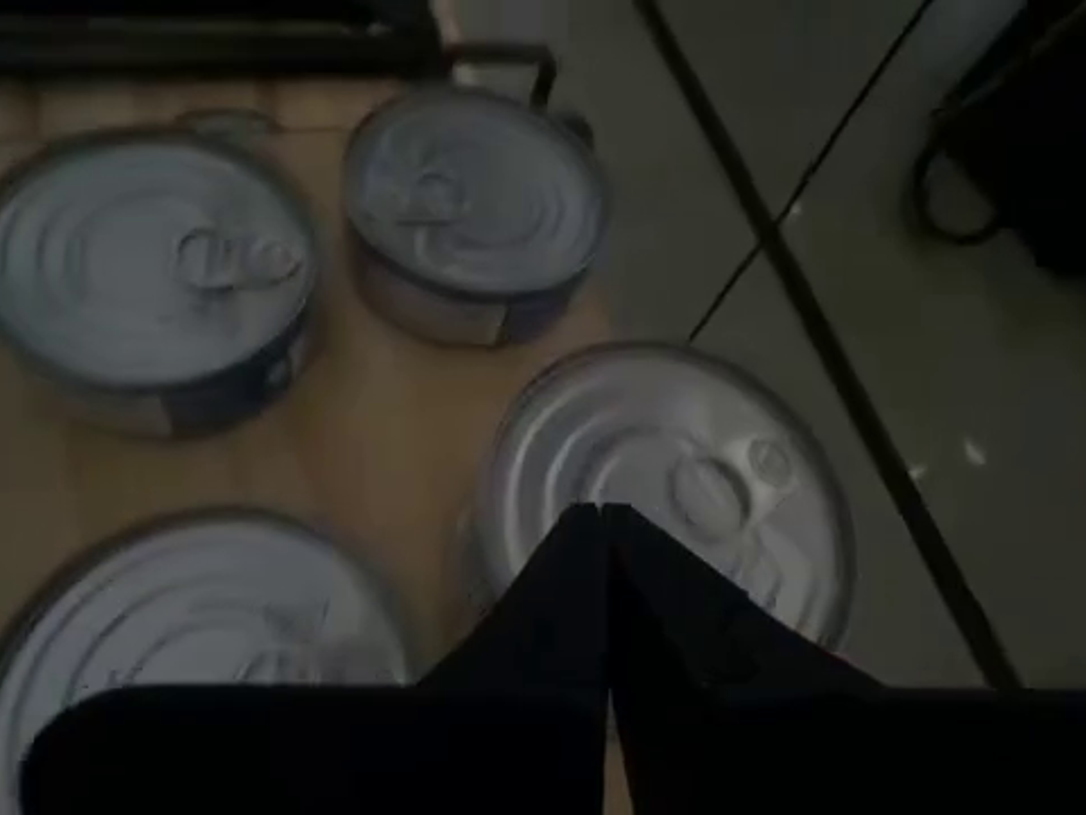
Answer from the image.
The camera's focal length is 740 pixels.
Query: If the left half of the photo were blacked out, could you still see the tin at pixel (143, 263)?
Result: no
Query: Mirror this picture across its horizontal midline: is the tin at pixel (143, 263) now right or left of centre?
Result: left
